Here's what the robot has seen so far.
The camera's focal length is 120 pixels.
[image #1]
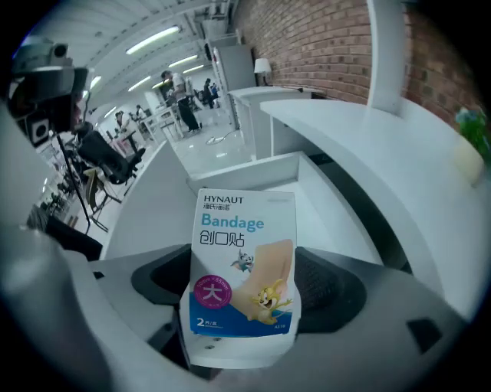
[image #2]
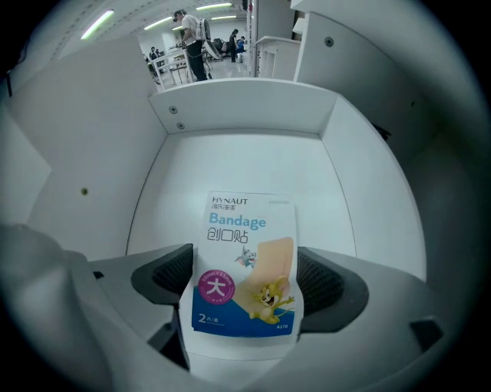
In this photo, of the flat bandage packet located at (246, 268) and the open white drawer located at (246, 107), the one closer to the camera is the flat bandage packet.
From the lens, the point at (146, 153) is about 15 cm away.
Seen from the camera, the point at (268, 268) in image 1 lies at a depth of 7 cm.
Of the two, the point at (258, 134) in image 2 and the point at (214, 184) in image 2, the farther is the point at (258, 134) in image 2.
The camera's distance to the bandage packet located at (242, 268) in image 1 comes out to 7 cm.
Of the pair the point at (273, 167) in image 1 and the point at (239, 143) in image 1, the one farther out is the point at (239, 143) in image 1.
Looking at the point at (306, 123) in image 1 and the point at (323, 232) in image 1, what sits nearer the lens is the point at (306, 123) in image 1.
